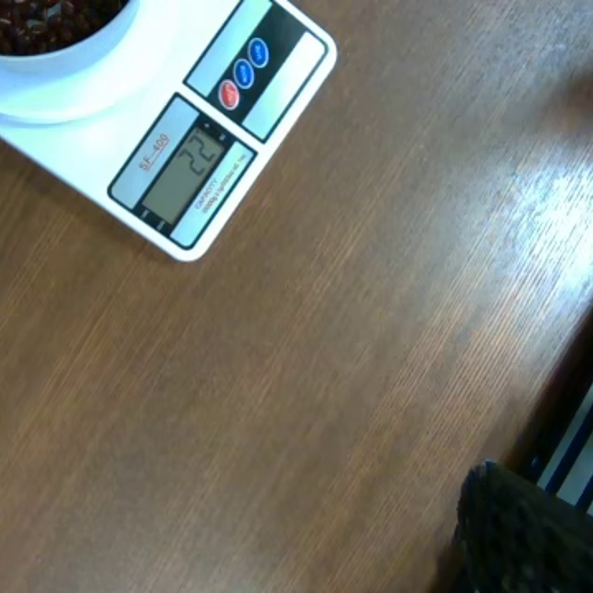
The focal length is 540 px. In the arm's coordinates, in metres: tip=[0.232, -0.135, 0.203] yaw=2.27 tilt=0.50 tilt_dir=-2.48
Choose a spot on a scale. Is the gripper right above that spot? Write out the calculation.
Scale: pixel (155, 126)
Where the gripper would land: (211, 370)
Error right in the picture ≈ -0.031 m
Error up in the picture ≈ 0.134 m
Picture right, in the arm's axes = (cos(yaw), sin(yaw)) = (cos(2.27), sin(2.27)) = (-0.644, 0.765)
Picture up, in the arm's axes = (-sin(yaw), cos(yaw)) = (-0.765, -0.644)
Move = error right × picture right + error up × picture up = -0.031 × (-0.644, 0.765) + 0.134 × (-0.765, -0.644) = (-0.083, -0.110) m
Target = tip + move = (0.232, -0.135) + (-0.083, -0.110) = (0.149, -0.245) m
Distance to move = √((-0.083)² + (-0.110)²) = 0.138 m
Lined up (within 0.02 m)? 0.138 ≥ 0.02, so no
